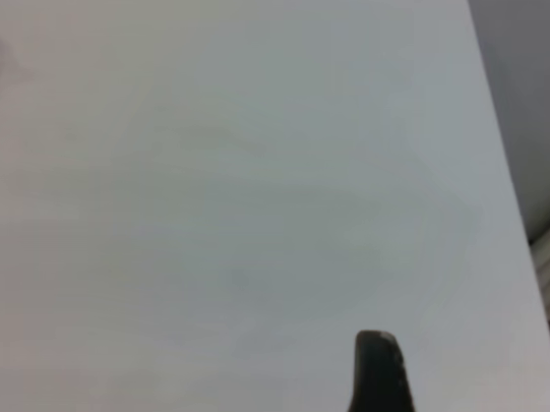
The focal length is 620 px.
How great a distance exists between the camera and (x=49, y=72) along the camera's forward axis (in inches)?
21.32

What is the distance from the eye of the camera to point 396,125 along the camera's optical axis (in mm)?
556

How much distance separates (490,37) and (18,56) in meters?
0.626

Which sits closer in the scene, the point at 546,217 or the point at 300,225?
the point at 300,225

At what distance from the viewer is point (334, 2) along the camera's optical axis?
630 mm

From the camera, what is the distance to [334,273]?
0.474 m

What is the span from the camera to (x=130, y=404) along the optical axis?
1.342 feet

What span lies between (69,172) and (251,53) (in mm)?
203

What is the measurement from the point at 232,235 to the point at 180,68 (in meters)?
0.176

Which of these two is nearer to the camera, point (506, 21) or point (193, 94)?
point (193, 94)

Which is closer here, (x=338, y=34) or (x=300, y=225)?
(x=300, y=225)

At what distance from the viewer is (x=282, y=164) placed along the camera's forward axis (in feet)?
1.708

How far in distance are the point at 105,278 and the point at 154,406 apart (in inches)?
3.93

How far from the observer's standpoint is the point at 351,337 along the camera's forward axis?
1.474ft

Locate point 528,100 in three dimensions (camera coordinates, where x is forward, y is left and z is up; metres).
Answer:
(0.994, -0.403, 0.169)

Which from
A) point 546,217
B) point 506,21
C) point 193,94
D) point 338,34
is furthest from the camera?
point 546,217

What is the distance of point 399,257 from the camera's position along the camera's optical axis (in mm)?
487

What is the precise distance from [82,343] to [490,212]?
1.105ft

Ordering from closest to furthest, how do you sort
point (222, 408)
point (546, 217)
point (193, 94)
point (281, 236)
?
point (222, 408) < point (281, 236) < point (193, 94) < point (546, 217)

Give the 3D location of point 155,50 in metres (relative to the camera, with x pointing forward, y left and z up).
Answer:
(0.569, 0.110, 0.143)

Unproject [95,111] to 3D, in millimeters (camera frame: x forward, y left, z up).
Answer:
(526, 152, 80)

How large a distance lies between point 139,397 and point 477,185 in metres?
0.323

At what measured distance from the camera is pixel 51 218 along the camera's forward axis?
1.545ft
